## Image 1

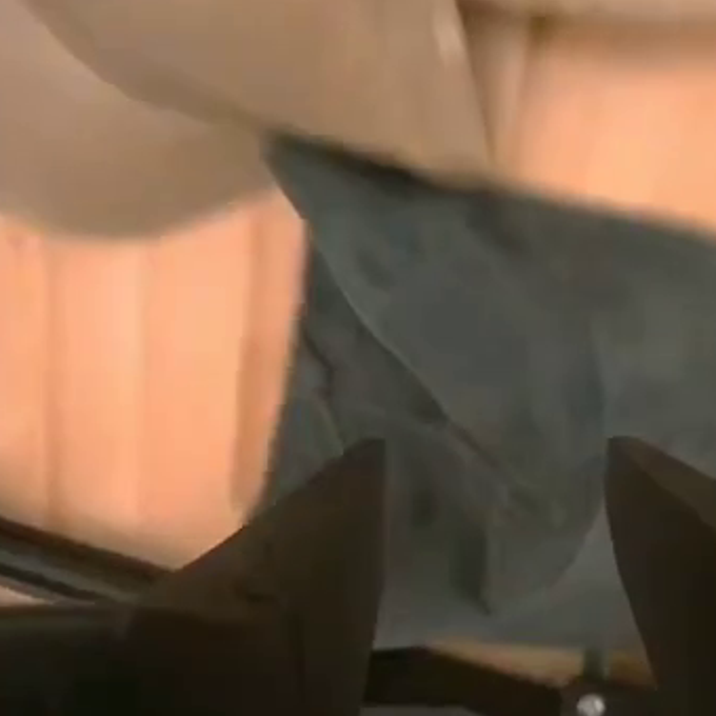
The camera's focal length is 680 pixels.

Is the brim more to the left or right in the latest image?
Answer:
left
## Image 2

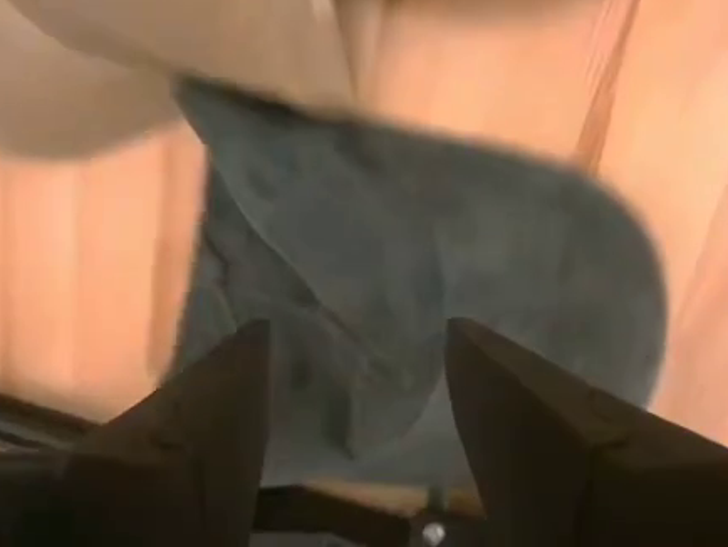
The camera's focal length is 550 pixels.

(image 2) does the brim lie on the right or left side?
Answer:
left
